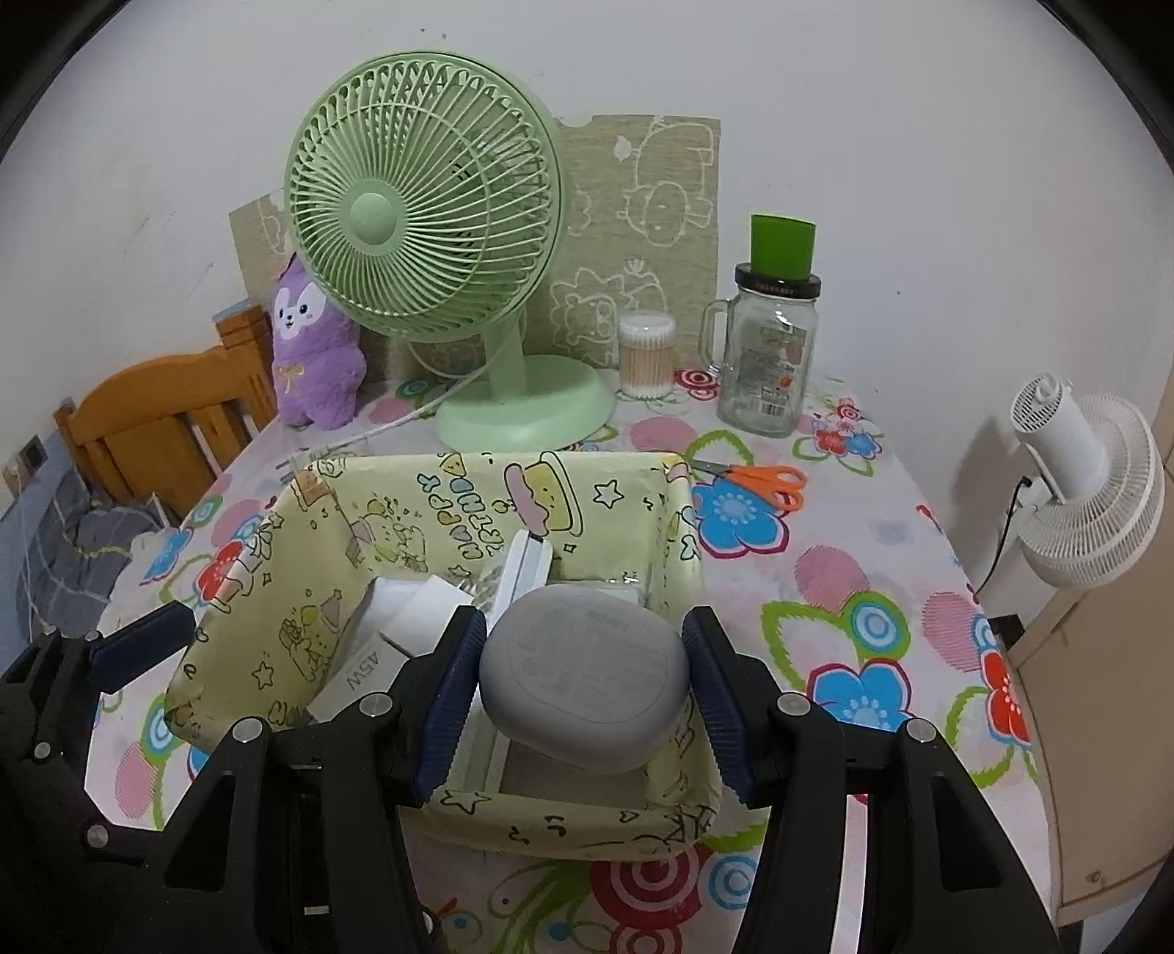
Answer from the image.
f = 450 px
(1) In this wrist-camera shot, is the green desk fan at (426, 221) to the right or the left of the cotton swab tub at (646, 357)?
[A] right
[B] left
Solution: B
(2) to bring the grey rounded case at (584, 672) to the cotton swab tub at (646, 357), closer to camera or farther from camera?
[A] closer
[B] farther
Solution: B
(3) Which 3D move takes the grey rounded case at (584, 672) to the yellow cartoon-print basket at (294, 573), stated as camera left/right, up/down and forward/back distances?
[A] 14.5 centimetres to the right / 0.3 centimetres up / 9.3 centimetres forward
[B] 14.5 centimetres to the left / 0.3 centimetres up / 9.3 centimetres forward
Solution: B
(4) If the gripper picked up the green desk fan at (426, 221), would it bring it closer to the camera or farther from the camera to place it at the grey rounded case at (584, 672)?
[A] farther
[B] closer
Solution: B
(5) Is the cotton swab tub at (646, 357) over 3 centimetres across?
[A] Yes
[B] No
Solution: A
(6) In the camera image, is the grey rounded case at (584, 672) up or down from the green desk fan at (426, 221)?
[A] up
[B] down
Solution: B
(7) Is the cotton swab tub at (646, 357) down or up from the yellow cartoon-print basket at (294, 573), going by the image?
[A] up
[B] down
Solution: A
